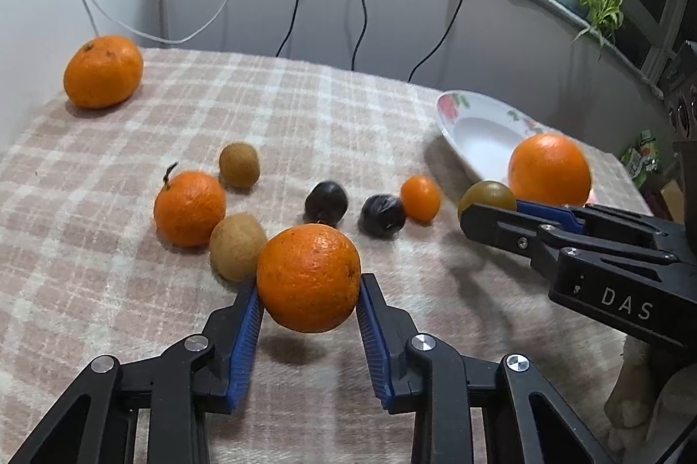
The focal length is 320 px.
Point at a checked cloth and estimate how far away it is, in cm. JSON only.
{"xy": [55, 218], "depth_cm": 13.9}
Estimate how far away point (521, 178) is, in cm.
19.0
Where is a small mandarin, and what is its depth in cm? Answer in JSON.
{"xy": [420, 197], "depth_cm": 18.4}
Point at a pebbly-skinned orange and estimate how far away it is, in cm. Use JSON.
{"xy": [309, 279], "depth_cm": 9.5}
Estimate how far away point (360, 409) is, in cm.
10.8
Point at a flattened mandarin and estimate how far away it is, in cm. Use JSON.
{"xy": [103, 70], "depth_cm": 19.3}
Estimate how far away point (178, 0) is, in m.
0.41
